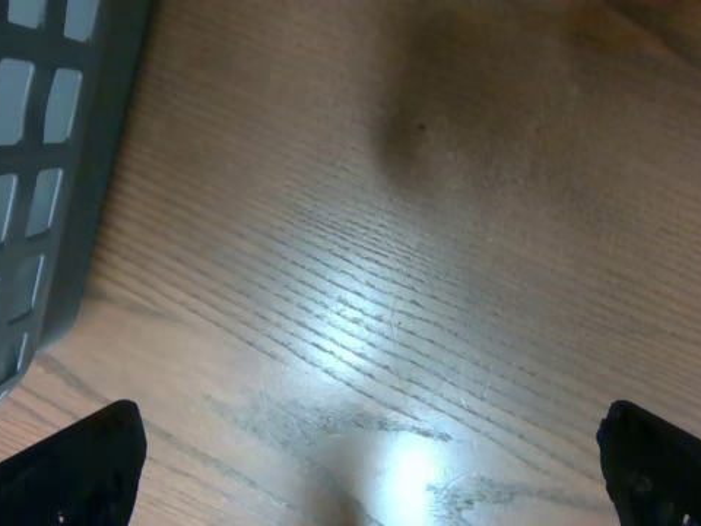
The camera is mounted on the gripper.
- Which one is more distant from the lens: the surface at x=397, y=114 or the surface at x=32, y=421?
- the surface at x=32, y=421
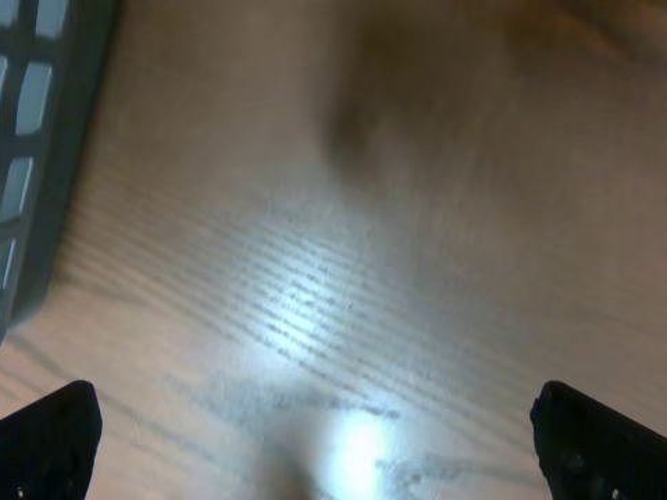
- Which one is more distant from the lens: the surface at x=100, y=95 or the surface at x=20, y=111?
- the surface at x=100, y=95
